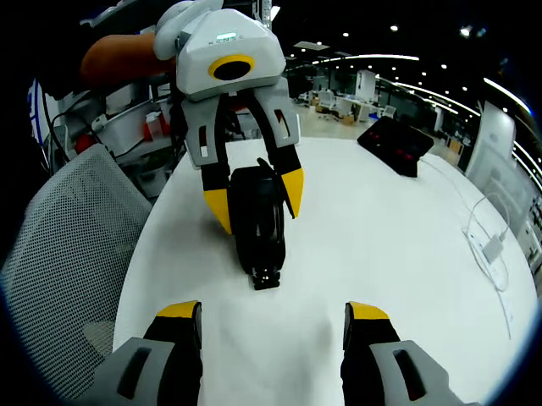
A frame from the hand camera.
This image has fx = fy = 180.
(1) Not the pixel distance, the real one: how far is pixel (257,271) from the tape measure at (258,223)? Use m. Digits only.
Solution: 0.048
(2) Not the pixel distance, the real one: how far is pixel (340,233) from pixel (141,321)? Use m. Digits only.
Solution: 0.255
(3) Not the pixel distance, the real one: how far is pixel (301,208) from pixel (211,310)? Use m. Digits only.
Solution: 0.175
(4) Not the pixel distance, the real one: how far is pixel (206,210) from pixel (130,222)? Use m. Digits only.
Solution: 0.134
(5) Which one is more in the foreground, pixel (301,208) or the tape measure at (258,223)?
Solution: tape measure at (258,223)
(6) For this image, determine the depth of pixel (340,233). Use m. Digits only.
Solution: 0.216
